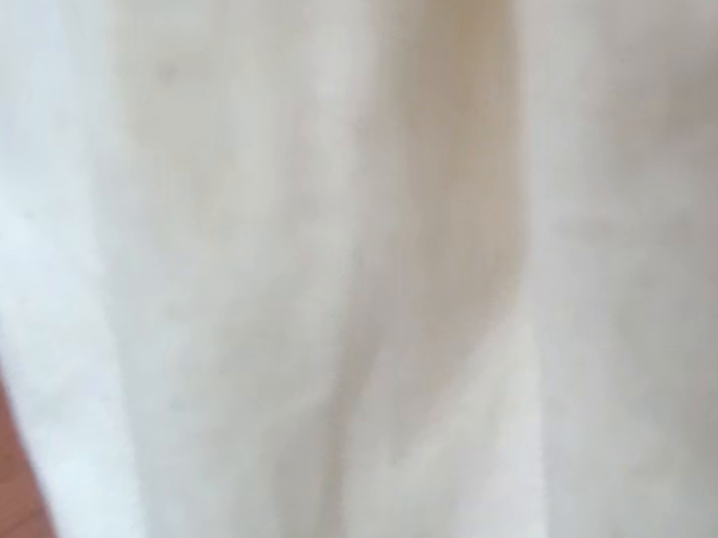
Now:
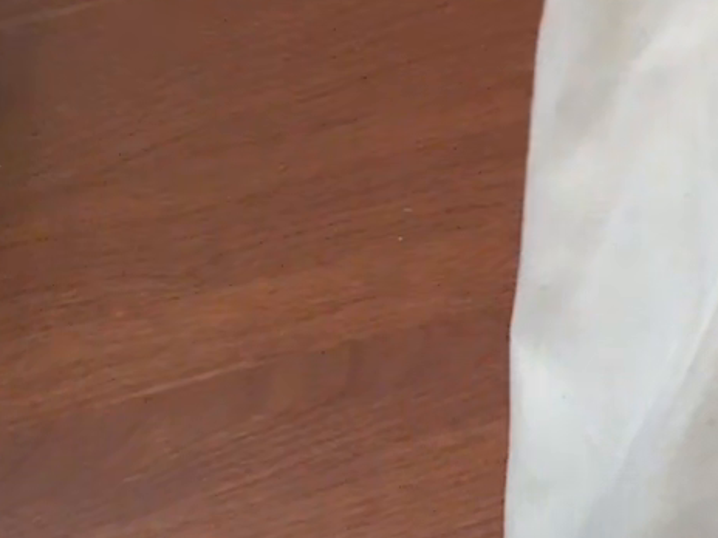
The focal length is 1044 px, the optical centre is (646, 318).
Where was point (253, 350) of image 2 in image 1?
out of view
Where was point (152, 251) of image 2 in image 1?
out of view
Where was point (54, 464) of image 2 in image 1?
out of view
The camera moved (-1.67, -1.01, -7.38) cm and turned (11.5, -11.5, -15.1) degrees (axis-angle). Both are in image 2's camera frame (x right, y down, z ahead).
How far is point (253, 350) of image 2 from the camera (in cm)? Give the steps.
Same point in image 1: out of view, so can't triangulate
Depth ≈ 32.8 cm
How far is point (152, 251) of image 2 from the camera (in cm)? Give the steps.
Same point in image 1: out of view, so can't triangulate
Depth ≈ 34.3 cm
